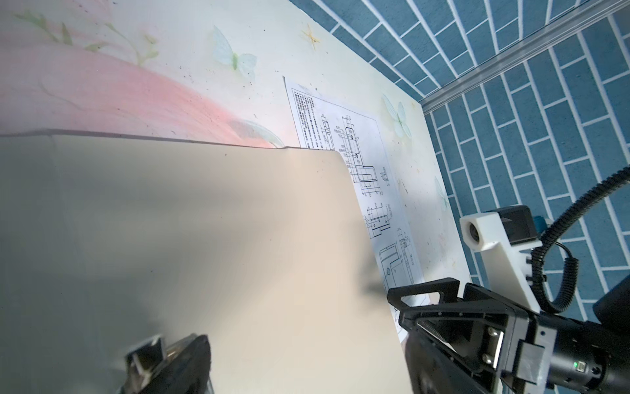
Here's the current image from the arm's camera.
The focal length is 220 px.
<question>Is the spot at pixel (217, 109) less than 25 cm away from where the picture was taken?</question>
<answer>Yes</answer>
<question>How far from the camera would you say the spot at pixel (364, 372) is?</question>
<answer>About 20.9 cm</answer>
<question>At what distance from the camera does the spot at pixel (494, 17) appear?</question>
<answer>About 41.9 cm</answer>
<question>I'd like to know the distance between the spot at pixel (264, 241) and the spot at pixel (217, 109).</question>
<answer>About 9.9 cm</answer>
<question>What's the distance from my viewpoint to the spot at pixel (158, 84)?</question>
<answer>About 14.0 cm</answer>
